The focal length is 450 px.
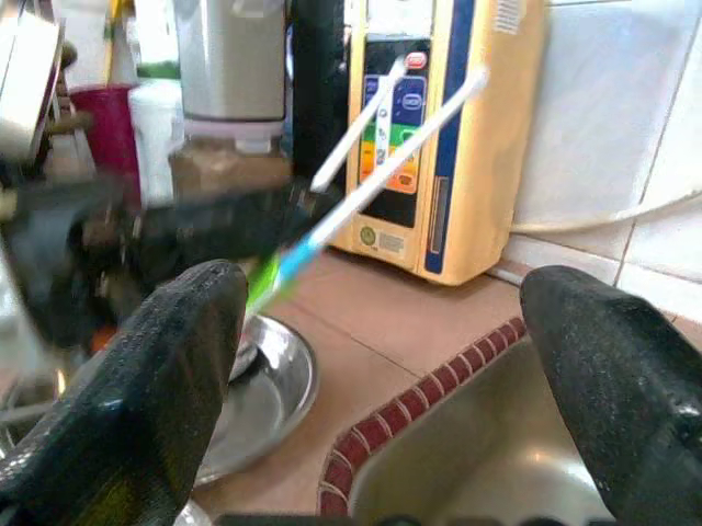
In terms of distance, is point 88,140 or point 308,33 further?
point 88,140

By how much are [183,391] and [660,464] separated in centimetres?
6.9

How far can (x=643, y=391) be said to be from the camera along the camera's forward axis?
0.204 feet

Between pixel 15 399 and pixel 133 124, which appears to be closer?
pixel 15 399

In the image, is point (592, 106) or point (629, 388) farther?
point (592, 106)

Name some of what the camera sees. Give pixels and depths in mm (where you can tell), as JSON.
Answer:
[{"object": "bowl", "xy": [273, 390], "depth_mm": 276}, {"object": "sticks", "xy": [373, 181]}]

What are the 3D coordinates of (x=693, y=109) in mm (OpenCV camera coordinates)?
(296, -128, 374)

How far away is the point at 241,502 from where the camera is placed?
20.4cm

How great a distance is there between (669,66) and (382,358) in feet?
1.174

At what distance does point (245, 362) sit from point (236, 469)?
89mm

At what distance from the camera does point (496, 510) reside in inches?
14.15

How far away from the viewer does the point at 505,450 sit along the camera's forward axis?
15.15 inches

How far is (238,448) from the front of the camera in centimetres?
23.2

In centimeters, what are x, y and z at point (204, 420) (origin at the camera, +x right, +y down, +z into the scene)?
(-2.5, 2.8, 7.4)

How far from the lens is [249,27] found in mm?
434

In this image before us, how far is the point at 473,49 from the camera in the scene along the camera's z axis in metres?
0.329

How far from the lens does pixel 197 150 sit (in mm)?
443

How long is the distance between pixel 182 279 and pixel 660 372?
0.262 feet
